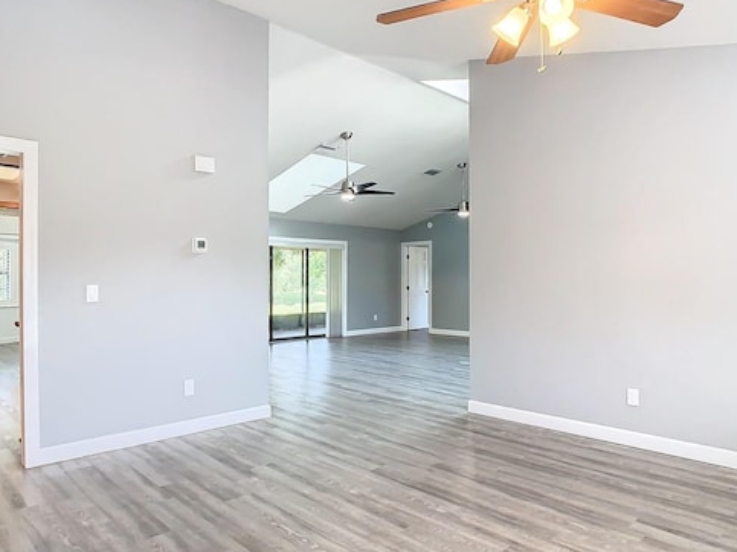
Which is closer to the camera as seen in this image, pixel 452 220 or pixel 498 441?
pixel 498 441

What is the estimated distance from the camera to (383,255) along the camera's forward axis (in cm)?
1303

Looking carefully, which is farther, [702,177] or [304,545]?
[702,177]

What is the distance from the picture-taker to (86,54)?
372 cm

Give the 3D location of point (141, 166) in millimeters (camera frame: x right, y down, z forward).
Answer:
(-1691, -807, 3976)

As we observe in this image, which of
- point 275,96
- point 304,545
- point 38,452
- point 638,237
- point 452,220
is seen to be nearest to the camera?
point 304,545

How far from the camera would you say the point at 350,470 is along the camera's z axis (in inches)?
137

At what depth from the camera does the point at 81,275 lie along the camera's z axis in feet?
12.1

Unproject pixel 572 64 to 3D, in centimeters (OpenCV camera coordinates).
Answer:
(163, -168, 442)

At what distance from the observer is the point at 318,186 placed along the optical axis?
31.4 feet

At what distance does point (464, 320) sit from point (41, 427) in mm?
9611

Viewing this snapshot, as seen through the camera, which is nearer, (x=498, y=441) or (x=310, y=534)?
(x=310, y=534)

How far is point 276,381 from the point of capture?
653cm

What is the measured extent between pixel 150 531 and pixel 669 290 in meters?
3.71

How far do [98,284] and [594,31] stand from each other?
12.8 feet

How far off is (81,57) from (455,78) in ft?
11.1

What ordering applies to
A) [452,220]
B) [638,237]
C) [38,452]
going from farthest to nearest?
[452,220]
[638,237]
[38,452]

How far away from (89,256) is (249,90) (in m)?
1.96

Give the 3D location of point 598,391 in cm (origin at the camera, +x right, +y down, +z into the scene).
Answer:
(181, 91, 425)

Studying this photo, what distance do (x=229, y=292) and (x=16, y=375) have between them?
443 centimetres

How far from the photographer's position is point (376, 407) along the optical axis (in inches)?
206

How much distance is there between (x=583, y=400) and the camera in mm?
4327

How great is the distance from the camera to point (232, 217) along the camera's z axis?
4527mm
